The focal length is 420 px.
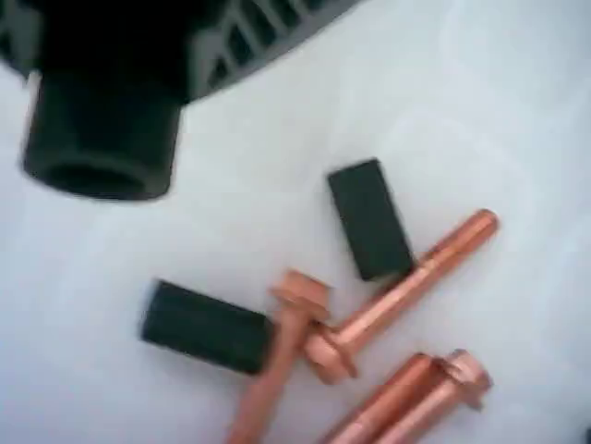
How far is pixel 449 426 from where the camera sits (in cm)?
27.1

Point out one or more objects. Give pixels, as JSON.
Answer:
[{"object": "held sleeve", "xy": [102, 138]}]
